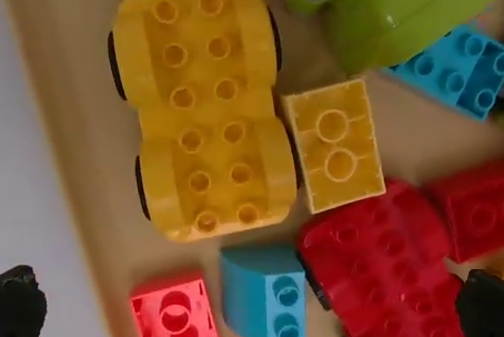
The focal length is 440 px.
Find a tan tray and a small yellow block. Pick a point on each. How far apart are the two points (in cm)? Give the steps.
Tan tray: pixel (110, 233), depth ~ 18.6 cm
Small yellow block: pixel (334, 148), depth ~ 17.0 cm
Difference in the image plane ~ 10.0 cm
Depth difference = 18.6 - 17.0 = 1.6 cm
Total distance = sqrt(difference in the image plane**2 + depth difference**2) = sqrt(10.0**2 + 1.6**2) = 10.1 cm
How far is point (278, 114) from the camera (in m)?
0.18
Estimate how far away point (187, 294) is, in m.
0.18
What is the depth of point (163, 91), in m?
0.15
